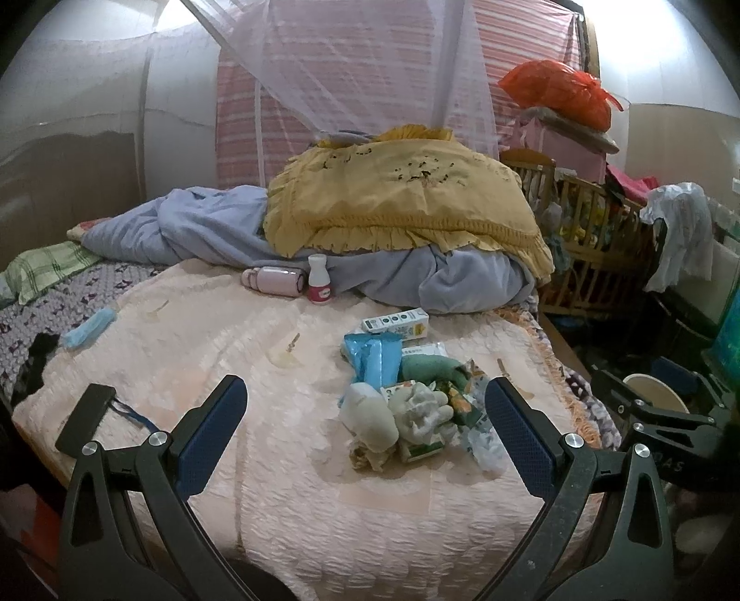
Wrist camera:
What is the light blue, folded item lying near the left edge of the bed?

It looks like a disposable face mask.

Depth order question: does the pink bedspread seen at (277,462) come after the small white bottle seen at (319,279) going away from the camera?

no

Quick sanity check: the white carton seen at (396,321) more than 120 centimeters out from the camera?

no

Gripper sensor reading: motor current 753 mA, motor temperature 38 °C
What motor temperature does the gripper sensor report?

The reported motor temperature is 38 °C.

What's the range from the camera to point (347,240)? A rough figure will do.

61 centimeters

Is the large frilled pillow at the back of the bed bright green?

No, it is yellow

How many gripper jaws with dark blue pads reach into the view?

Two jaws

